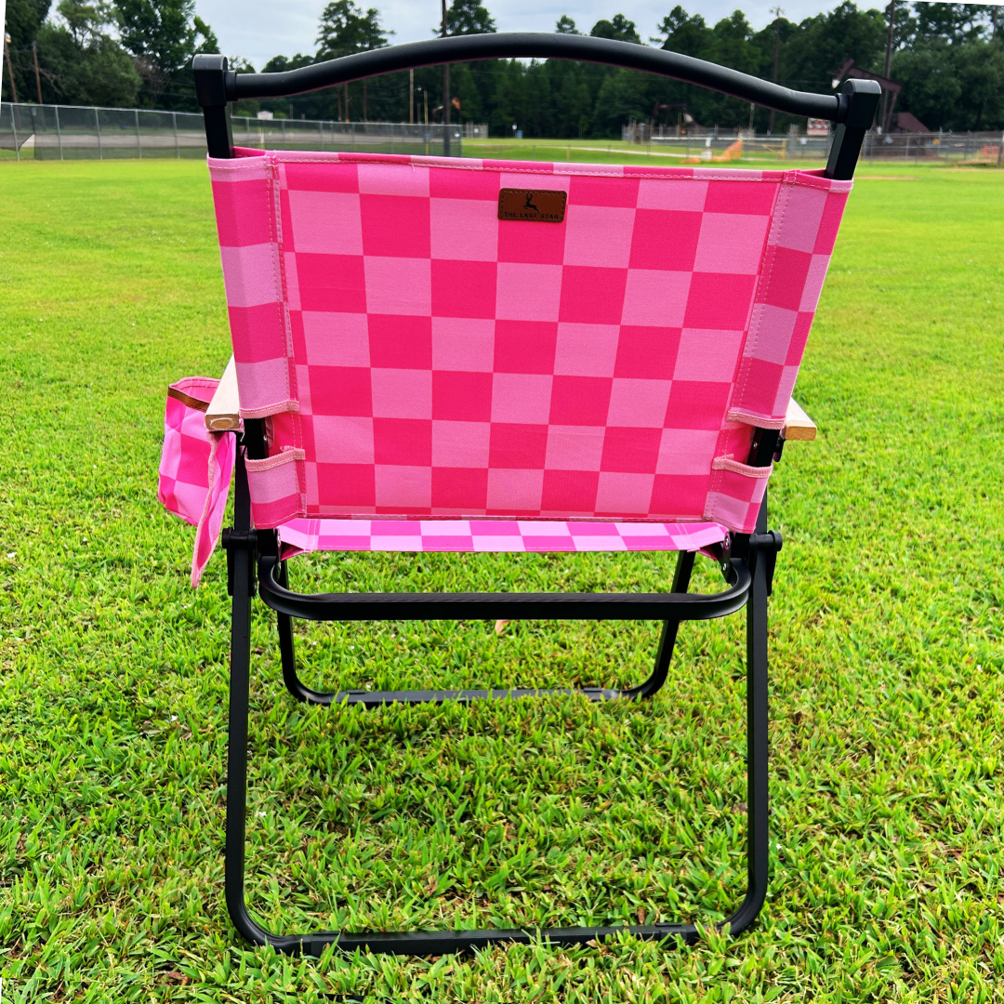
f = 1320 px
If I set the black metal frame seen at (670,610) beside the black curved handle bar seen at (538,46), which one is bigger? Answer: the black metal frame
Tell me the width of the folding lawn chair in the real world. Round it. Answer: 59cm
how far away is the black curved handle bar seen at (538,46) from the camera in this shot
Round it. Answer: 96cm
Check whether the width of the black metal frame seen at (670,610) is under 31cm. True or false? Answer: false
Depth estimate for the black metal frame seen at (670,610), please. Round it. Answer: 113cm
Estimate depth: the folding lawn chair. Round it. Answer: 105cm
